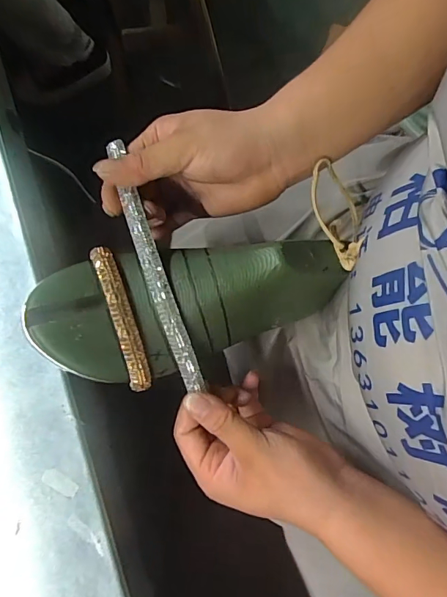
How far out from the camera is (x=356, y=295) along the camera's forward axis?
0.29m

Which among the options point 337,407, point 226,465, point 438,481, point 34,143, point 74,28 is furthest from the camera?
point 34,143

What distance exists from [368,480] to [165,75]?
4.185 ft

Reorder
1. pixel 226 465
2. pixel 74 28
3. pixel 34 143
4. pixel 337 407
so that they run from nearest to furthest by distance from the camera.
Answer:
1. pixel 226 465
2. pixel 337 407
3. pixel 74 28
4. pixel 34 143

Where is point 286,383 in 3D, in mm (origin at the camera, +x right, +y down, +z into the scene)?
(59, 81, 403)

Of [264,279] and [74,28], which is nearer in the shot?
[264,279]

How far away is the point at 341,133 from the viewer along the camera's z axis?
0.30 m

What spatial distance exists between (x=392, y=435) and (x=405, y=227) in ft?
0.42

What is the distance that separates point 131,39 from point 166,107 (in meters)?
0.29

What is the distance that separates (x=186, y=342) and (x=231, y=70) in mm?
1023

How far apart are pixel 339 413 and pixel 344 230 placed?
159 millimetres

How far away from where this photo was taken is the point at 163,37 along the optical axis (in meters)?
1.06

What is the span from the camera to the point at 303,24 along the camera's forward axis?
4.656 feet

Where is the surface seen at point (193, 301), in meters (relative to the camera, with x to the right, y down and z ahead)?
(-0.020, 0.002, 0.281)

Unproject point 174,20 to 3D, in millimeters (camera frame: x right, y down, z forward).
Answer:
(-117, -658, 1012)

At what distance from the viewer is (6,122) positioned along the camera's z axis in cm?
34.1

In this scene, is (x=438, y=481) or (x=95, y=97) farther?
(x=95, y=97)

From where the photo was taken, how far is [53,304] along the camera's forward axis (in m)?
0.27

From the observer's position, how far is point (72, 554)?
10.05 inches

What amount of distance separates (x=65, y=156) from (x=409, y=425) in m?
1.38

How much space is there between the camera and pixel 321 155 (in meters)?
0.31

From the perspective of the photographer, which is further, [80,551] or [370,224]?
[370,224]

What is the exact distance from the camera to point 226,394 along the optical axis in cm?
32.6
